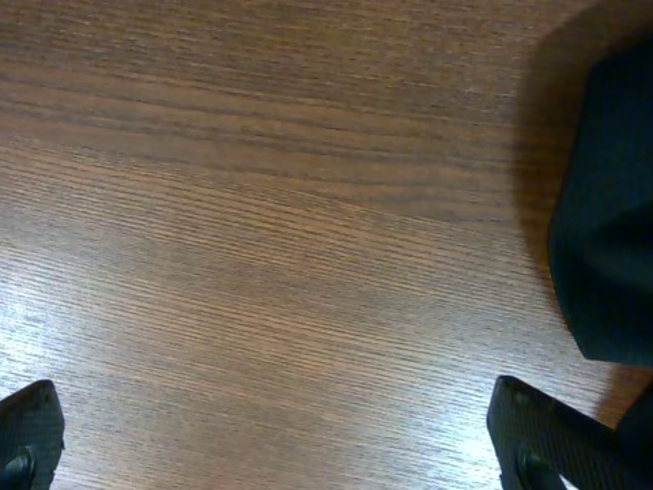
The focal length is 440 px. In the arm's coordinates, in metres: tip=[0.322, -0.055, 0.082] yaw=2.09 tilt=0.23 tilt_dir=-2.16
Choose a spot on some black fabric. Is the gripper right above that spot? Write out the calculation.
Black fabric: pixel (633, 218)
Spot straight below the gripper: (299, 272)
Error right in the image ~ 0.120 m
Error up in the image ~ 0.028 m
Image right, in the arm's axes = (cos(yaw), sin(yaw)) = (cos(2.09), sin(2.09)) = (-0.496, 0.868)
Image up, in the arm's axes = (-sin(yaw), cos(yaw)) = (-0.868, -0.496)
Move = error right * image right + error up * image up = 0.120 * (-0.496, 0.868) + 0.028 * (-0.868, -0.496) = (-0.084, 0.090) m
New position = tip + move = (0.322, -0.055) + (-0.084, 0.090) = (0.238, 0.035) m
Distance to move = sqrt((-0.084)**2 + 0.090**2) = 0.123 m
Lined up (within 0.02 m)? 0.123 >= 0.02, so no
